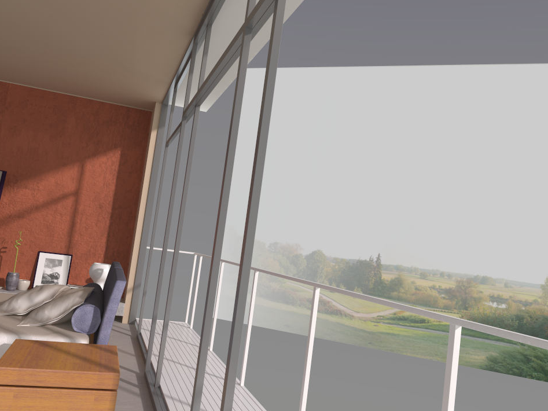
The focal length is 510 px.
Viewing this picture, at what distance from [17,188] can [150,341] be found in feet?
13.1

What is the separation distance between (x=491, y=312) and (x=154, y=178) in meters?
17.8

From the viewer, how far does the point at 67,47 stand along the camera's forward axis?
5572 millimetres

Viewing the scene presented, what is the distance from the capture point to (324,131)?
24.4 metres

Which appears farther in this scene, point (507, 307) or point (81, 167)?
point (507, 307)

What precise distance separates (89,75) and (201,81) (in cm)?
286

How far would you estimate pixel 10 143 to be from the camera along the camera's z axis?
7.25m

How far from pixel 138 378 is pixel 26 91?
489 cm

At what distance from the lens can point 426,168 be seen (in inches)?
885

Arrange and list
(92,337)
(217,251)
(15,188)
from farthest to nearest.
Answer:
(15,188) > (92,337) > (217,251)

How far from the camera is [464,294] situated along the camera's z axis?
69.8ft

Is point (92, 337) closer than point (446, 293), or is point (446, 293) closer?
point (92, 337)

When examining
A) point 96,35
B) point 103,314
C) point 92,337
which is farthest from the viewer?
point 96,35

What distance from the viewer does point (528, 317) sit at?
2035cm

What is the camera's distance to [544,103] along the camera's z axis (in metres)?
21.1

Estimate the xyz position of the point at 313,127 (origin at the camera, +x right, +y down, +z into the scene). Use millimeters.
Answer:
(1883, -3756, 24582)

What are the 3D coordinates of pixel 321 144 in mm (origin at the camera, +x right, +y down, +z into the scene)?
(2247, -2894, 24335)

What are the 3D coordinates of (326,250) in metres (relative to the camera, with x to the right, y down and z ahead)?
(2.41, 2.08, 23.57)

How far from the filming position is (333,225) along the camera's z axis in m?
23.6

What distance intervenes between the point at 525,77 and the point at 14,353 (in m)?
23.1

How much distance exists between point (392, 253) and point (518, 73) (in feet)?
30.1

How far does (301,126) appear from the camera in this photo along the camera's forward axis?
24.8 m
